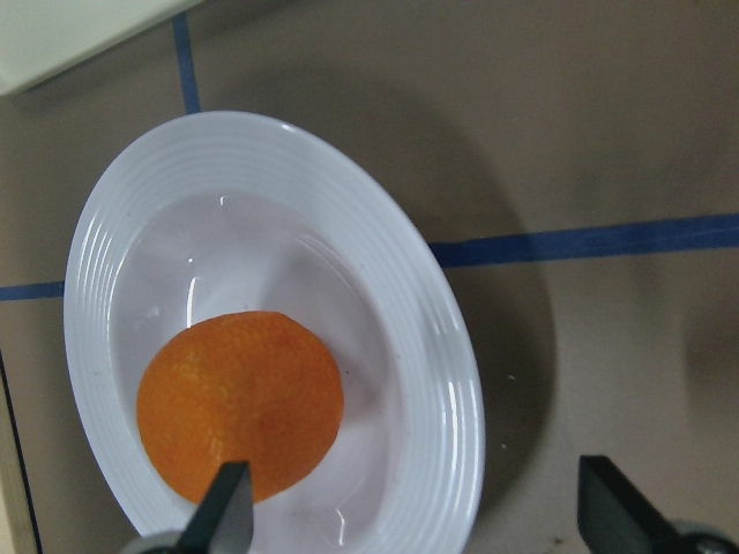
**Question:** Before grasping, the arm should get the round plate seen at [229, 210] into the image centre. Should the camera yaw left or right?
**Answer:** Left

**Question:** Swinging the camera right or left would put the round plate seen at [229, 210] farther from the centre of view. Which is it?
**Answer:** Right

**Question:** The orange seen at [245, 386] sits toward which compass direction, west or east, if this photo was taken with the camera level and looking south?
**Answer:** East

